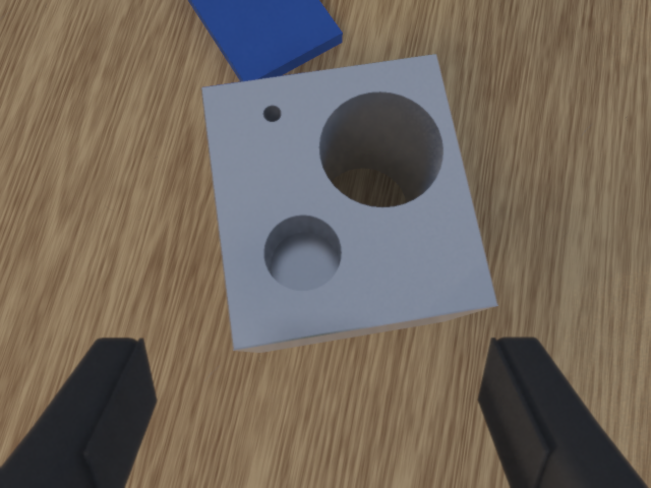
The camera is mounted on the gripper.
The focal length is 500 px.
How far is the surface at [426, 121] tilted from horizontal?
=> Approximately 90°
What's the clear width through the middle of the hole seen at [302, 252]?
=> Approximately 1.0 in
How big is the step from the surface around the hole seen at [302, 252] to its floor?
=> Approximately 0.9 in
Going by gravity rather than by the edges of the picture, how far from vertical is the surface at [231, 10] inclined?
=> Approximately 90°
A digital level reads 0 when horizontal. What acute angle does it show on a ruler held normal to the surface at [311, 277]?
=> Approximately 90°
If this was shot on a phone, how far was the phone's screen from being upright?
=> Approximately 77°
